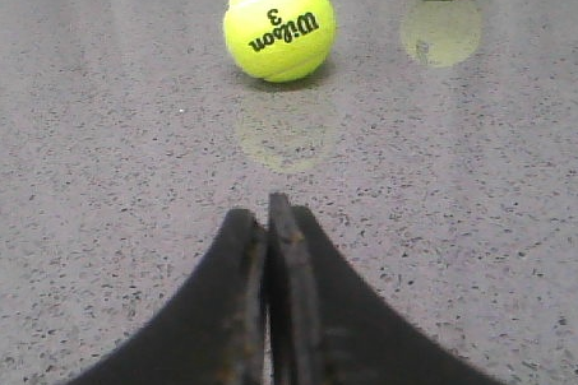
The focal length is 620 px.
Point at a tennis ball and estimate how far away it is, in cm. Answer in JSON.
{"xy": [280, 17], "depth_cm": 35.9}
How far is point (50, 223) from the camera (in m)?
0.273
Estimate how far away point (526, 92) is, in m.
0.350
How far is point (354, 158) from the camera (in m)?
0.301
